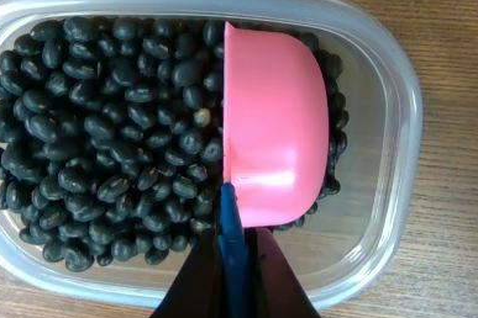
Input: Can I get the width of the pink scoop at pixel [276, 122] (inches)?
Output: Approx. 1.3 in.
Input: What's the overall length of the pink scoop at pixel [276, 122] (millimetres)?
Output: Approx. 62 mm.
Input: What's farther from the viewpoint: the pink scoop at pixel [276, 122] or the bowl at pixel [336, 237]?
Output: The bowl.
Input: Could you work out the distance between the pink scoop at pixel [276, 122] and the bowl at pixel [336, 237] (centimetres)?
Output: Approx. 13.1 cm.
